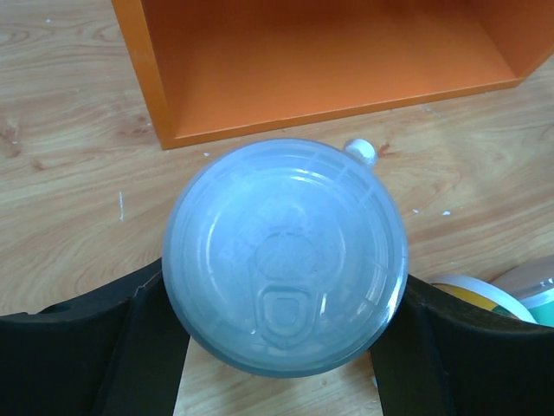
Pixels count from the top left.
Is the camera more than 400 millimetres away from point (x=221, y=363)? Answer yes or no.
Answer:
no
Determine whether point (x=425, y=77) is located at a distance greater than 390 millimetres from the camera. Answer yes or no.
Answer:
no
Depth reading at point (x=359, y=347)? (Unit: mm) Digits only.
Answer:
87
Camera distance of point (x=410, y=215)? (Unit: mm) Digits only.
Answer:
263
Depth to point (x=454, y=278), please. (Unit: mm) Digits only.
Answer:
194
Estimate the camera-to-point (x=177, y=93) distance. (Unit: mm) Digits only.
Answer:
261
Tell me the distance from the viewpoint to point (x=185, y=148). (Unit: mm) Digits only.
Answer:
257
